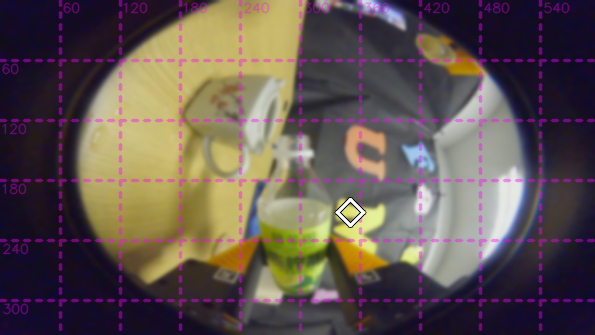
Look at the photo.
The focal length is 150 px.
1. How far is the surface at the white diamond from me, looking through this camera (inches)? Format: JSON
{"estimate_in": 26.1}
